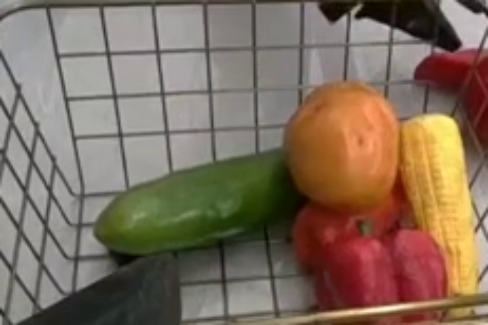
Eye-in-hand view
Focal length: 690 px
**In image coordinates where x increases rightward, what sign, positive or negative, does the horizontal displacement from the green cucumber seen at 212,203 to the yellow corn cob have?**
Positive

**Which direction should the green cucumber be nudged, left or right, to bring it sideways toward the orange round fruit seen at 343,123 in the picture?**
Right

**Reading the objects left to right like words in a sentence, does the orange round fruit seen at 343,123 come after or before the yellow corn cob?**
Before

